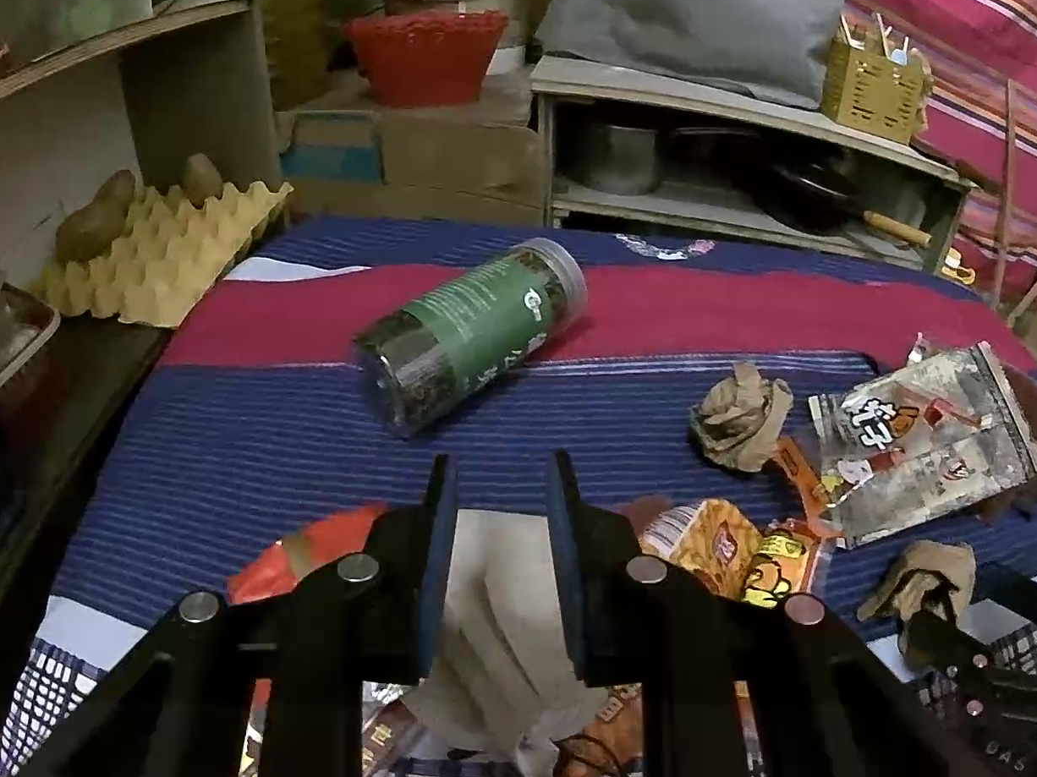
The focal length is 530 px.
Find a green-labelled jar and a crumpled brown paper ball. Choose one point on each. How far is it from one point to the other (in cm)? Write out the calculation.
Green-labelled jar: at (469, 332), depth ≈ 24.9 cm
Crumpled brown paper ball: at (740, 417), depth ≈ 22.5 cm
Offset across the image ≈ 13.2 cm
Depth offset = 24.9 - 22.5 = 2.4 cm
Total distance = sqrt(offset across the image^2 + depth offset^2) = sqrt(13.2^2 + 2.4^2) = 13.4 cm
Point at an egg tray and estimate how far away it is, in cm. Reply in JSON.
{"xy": [161, 252], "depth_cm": 51.1}
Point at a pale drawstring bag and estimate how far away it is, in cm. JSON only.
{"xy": [508, 616], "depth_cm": 13.3}
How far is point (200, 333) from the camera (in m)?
0.310
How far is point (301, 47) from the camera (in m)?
0.668
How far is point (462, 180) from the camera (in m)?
0.618
